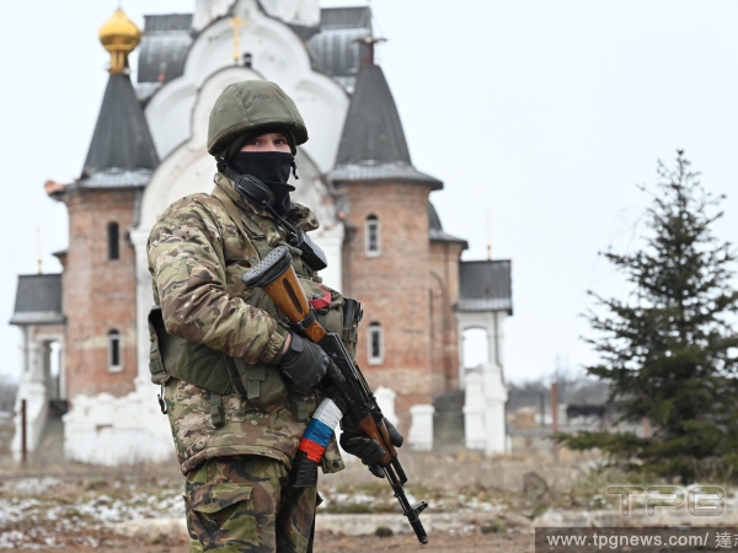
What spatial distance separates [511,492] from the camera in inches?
527

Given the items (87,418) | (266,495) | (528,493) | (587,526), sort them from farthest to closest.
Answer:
(87,418)
(528,493)
(587,526)
(266,495)

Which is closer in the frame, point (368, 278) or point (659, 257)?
point (659, 257)

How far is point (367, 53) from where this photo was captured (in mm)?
36031

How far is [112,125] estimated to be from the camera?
118 ft

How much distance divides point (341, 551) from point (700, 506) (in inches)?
131

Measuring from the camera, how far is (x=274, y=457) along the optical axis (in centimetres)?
441

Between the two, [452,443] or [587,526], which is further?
[452,443]

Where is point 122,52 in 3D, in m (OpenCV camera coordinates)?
(-7.34, -6.68, 36.76)

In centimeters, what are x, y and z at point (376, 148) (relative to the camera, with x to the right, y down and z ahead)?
(23, -363, 3491)

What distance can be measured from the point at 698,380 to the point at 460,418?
68.6ft

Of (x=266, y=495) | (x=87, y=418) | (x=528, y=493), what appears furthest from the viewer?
(x=87, y=418)

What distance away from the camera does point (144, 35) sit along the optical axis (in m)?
40.9

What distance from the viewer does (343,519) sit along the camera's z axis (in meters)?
11.2

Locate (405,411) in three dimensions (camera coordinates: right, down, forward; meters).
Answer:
(1.00, 3.71, 34.03)

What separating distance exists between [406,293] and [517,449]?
6123 mm

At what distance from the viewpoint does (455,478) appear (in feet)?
50.5

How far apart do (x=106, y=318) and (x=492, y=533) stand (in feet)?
83.0

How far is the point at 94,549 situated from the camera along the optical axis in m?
10.6

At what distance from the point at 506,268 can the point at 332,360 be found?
34.4m

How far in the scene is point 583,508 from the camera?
1131cm

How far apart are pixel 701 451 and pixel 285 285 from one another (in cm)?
1116

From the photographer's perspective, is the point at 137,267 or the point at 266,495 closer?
the point at 266,495
